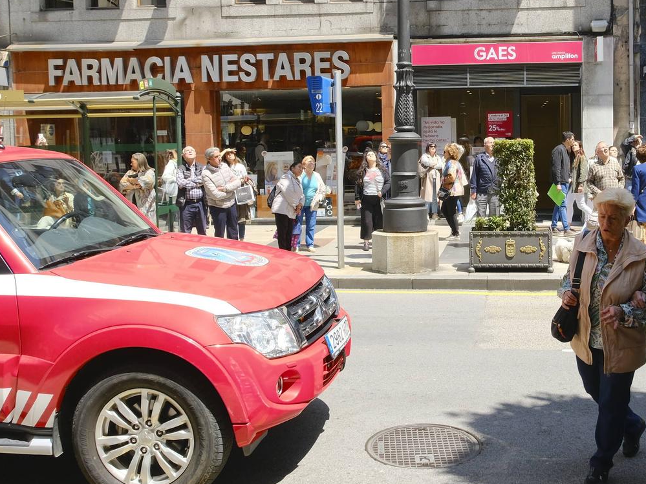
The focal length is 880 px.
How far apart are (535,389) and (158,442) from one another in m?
3.11

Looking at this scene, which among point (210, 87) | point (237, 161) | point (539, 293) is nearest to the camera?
point (539, 293)

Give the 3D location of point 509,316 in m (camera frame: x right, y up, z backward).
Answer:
(2.07, -0.82, -9.62)

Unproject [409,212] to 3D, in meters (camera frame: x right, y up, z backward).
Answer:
(1.20, 0.41, -12.17)

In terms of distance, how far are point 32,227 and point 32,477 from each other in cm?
148

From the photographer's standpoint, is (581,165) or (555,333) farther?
(581,165)

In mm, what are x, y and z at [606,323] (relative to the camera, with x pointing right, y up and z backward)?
(1478, -429, -4488)

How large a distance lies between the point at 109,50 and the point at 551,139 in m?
9.71

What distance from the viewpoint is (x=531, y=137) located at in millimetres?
18676

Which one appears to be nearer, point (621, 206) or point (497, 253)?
point (621, 206)

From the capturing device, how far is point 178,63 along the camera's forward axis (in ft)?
63.1

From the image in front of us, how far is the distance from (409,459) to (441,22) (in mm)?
14280

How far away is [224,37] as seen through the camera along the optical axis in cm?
1904

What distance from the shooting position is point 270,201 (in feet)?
45.8

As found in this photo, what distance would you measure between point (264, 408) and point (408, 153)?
805cm

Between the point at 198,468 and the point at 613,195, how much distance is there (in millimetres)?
2593

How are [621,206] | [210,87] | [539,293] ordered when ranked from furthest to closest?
1. [210,87]
2. [539,293]
3. [621,206]

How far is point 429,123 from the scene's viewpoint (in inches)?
741

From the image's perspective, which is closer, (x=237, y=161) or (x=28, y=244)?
(x=28, y=244)

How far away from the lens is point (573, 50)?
17337 mm

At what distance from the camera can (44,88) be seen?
19895 millimetres

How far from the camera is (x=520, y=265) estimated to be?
12.0m

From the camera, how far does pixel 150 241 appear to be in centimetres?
571
